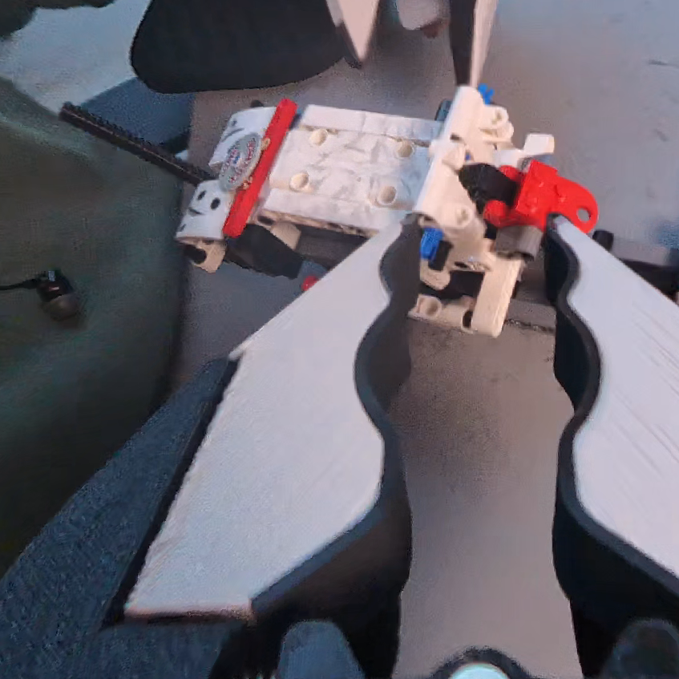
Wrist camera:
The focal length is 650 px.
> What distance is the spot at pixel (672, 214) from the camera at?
Around 0.223m.
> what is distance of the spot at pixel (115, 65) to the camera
Roughly 1.740m.
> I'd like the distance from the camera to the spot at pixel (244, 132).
0.257m or so.
